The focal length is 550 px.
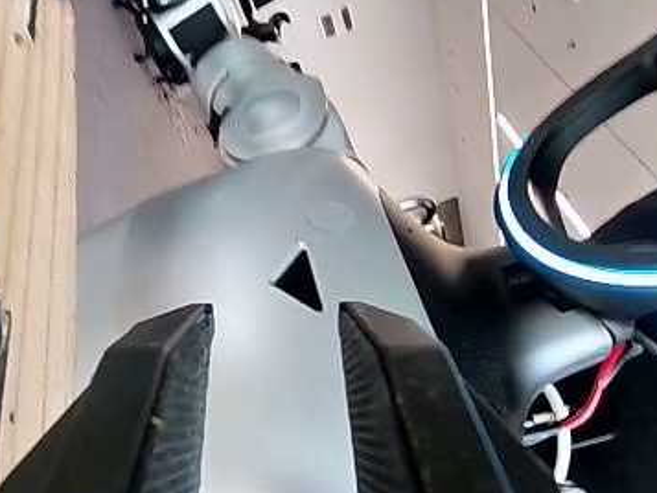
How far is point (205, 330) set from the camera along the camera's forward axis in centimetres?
9.1

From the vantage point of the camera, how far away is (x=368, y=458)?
7.7cm

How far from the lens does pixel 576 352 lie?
0.715 feet

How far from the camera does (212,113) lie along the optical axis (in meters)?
0.378

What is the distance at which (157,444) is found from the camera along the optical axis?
0.062 m

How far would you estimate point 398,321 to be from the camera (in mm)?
86

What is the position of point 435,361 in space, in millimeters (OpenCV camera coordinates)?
(14, 16, 76)

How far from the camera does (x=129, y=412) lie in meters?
0.064

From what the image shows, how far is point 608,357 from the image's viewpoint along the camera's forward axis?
0.739ft

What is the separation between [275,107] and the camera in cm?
36.1

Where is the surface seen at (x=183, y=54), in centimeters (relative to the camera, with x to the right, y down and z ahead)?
(-9.9, -13.0, 37.7)
